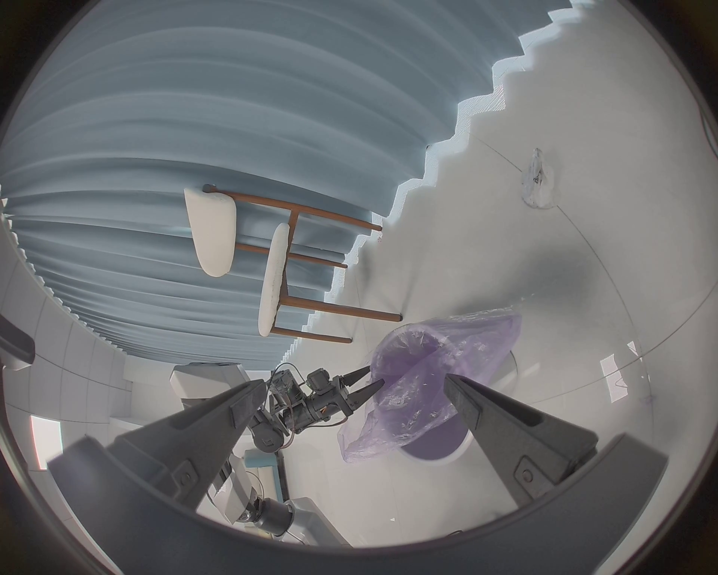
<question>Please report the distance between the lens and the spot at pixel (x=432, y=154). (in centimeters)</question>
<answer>59.9 cm.</answer>
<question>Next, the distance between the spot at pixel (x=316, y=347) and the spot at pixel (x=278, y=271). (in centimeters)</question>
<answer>101.8 cm.</answer>
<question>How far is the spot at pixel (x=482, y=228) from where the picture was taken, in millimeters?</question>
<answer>434 mm.</answer>
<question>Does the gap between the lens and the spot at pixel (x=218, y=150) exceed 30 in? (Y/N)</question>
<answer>N.</answer>
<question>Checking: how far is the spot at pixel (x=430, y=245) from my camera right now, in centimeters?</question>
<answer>58.9 cm.</answer>
